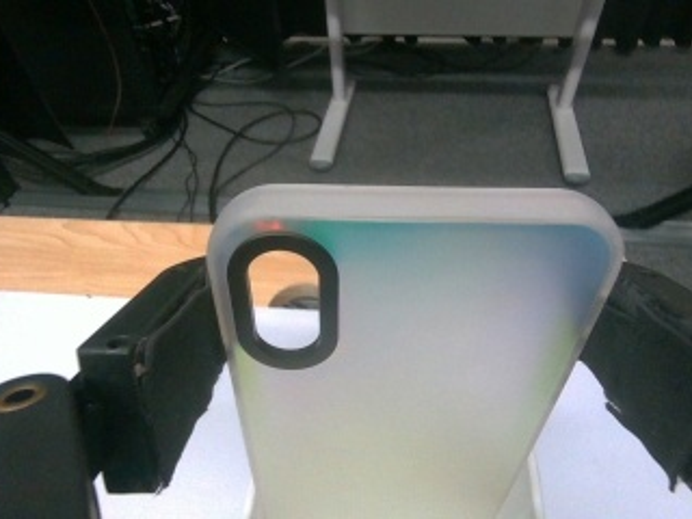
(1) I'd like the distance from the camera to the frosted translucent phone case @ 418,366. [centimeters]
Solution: 8.7 centimeters
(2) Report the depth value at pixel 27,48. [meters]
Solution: 1.218 meters
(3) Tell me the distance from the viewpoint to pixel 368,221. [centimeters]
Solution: 7.1 centimeters
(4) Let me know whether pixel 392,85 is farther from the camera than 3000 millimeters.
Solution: no
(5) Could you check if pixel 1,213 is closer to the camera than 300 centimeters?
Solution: yes
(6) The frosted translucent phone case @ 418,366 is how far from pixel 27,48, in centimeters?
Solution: 151.6 centimeters
